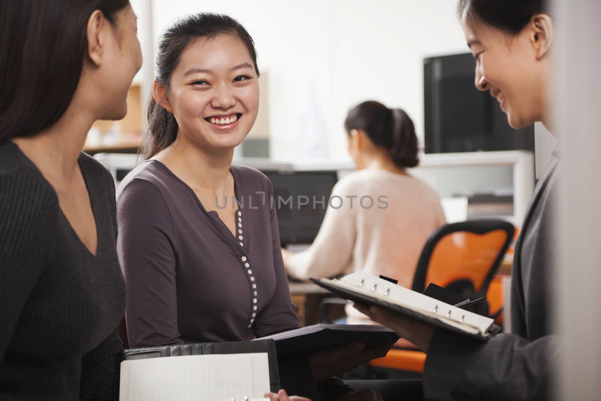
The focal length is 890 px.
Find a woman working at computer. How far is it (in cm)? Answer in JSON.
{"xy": [374, 205], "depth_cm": 238.2}
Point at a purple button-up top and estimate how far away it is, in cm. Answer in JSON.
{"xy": [200, 261], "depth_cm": 169.5}
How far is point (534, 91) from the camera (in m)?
1.498
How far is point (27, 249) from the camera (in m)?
1.370
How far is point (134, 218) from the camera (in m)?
1.669
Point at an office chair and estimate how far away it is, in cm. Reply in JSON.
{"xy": [455, 272], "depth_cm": 236.5}
